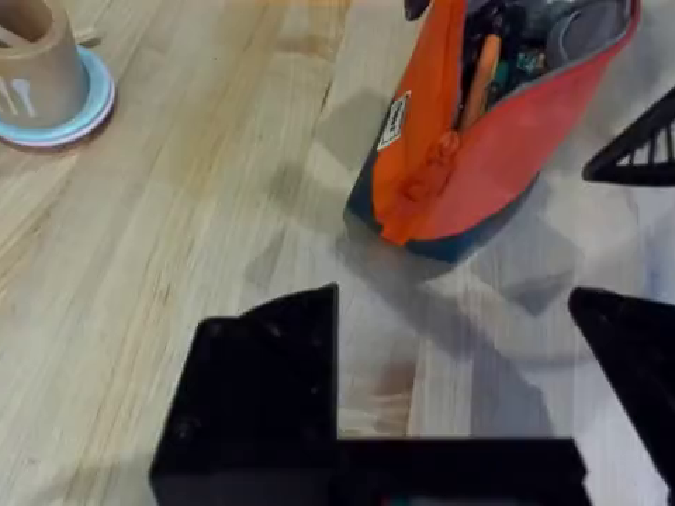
<question>Please report the distance between the lens and pixel 287,239. [centimetres] Round it. Write numbers in words.</question>
<answer>thirty-one centimetres</answer>
<question>distance camera pixel 148,409
[centimetres] Round it. Write numbers in words.</question>
<answer>twenty-six centimetres</answer>
<question>Which is at less depth: pixel 314,430 or pixel 618,406?</question>
<answer>pixel 314,430</answer>
<question>How far away from the viewer does pixel 584,271 sit (centimetres)? Round it. Write numbers in words.</question>
<answer>thirty-two centimetres</answer>
